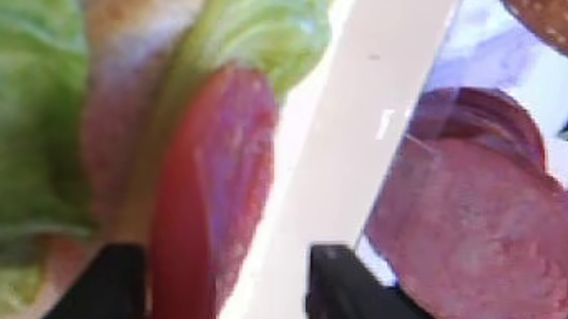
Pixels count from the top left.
What's the distance between the gripper's fingertips and the tomato slice at 201,255 in inches? about 0.5 in
